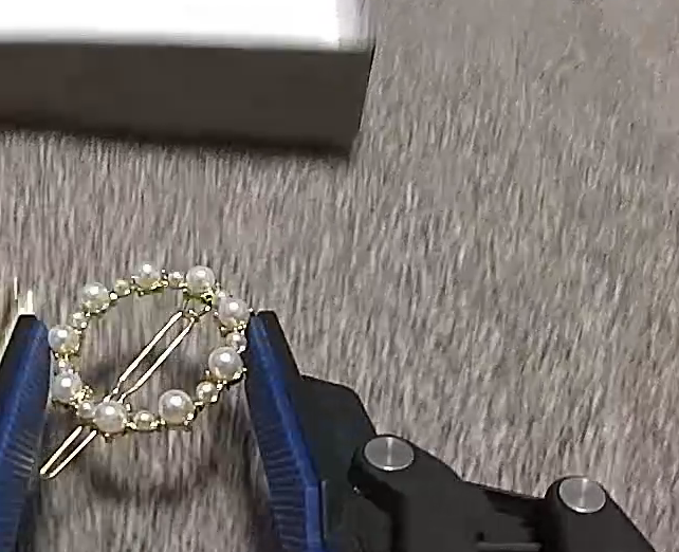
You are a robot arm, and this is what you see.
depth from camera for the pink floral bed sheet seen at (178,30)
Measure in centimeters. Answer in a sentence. There isn't a pink floral bed sheet in this view.
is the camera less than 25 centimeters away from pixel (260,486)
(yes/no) yes
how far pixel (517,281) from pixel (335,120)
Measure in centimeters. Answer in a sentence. They're about 7.6 centimeters apart.
